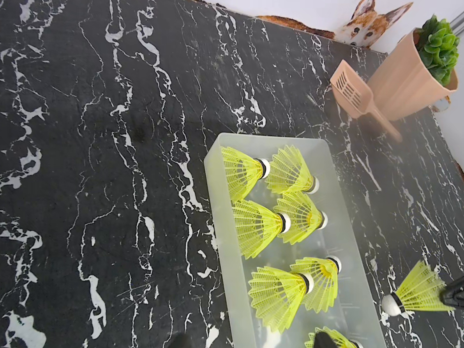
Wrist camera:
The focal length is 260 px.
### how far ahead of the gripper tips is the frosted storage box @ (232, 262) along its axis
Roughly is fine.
6in

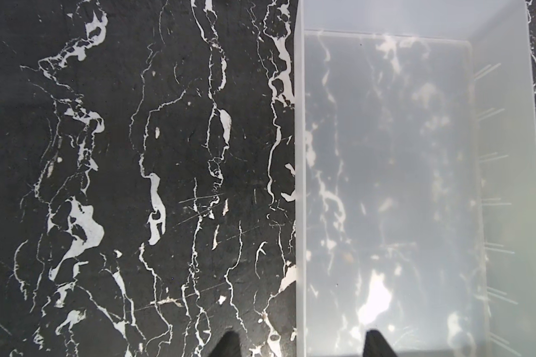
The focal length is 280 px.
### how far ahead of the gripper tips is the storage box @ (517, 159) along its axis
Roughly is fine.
6in

